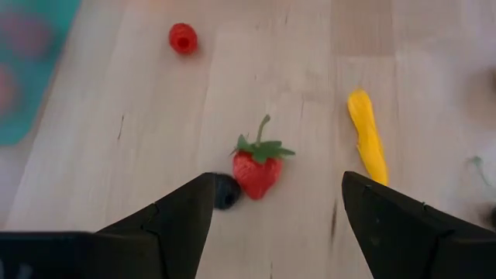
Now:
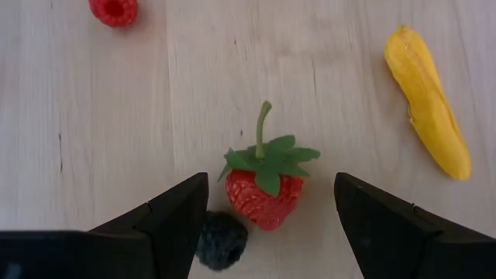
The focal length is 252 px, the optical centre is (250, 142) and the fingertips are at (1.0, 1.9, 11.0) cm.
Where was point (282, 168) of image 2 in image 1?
[270, 154]
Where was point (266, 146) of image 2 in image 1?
[262, 143]
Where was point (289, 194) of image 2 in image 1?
[270, 172]
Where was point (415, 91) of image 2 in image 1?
[362, 127]
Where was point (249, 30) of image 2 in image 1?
[266, 71]
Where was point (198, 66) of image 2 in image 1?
[228, 89]
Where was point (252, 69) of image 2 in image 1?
[263, 97]
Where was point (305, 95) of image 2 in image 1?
[294, 118]
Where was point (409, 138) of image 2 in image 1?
[355, 157]
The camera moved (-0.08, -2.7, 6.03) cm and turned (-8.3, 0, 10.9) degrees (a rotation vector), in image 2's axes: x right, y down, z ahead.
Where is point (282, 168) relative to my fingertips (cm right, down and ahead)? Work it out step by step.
Same point in image 1: (270, 154)
Lens distortion: small
Without the rotation = (270, 154) rotated by (8.3, 0, -10.9) degrees = (269, 114)
Disparity in y = 114 − 168 = -54 px
Pixels from centre = 114 − 142 = -28 px
Depth = (focal length × move down − pixels from centre × move ahead) ÷ disparity = (252 × (-2.7) − (-28) × 6.03) ÷ (-54) = (-680.4 − (-168.84)) ÷ (-54) = -511.56 ÷ (-54) = 9.5 cm
Right of the camera = (x − centre x) × depth ÷ focal length = (282 − 250) × 9.5 ÷ 252 = 1.2 cm
Down from the camera = (y − centre y) × depth ÷ focal length = (168 − 142) × 9.5 ÷ 252 = 1.0 cm
From the fingertips = (right, down, depth) − fingertips = (1.2, 1.0, 9.5) − (1.0, 1.9, 11.0) = (0.2, -0.9, -1.5) cm
Between the fingers? maybe
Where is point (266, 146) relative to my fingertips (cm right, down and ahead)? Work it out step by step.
Same point in image 1: (262, 143)
Lens distortion: small
Without the rotation = (262, 143) rotated by (8.3, 0, -10.9) degrees = (259, 104)
Disparity in y = 104 − 146 = -42 px
Pixels from centre = 104 − 142 = -38 px
Depth = (focal length × move down − pixels from centre × move ahead) ÷ disparity = (252 × (-2.7) − (-38) × 6.03) ÷ (-42) = (-680.4 − (-229.14)) ÷ (-42) = -451.26 ÷ (-42) = 10.7 cm
Right of the camera = (x − centre x) × depth ÷ focal length = (266 − 250) × 10.7 ÷ 252 = 0.7 cm
Down from the camera = (y − centre y) × depth ÷ focal length = (146 − 142) × 10.7 ÷ 252 = 0.2 cm
From the fingertips = (right, down, depth) − fingertips = (0.7, 0.2, 10.7) − (1.0, 1.9, 11.0) = (-0.3, -1.7, -0.3) cm
Between the fingers? maybe
